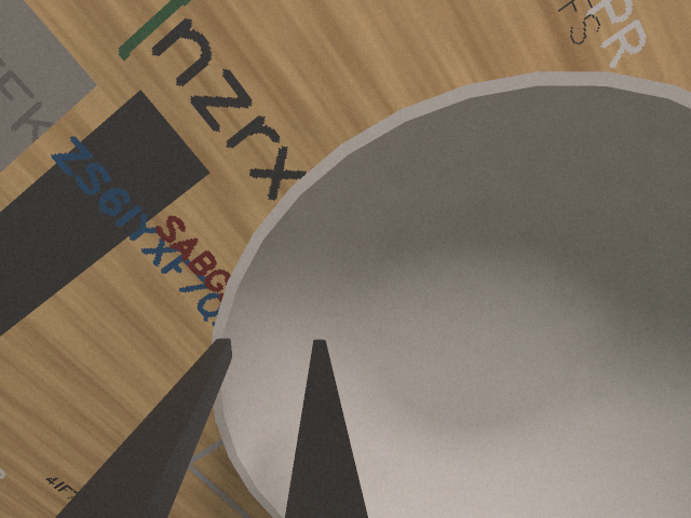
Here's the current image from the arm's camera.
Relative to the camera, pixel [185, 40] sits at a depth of 131mm.
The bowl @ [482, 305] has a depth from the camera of 160mm.
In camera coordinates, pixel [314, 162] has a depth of 144mm.
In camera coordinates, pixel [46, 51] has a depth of 131mm.
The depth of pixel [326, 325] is 158mm.
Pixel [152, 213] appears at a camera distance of 150mm.
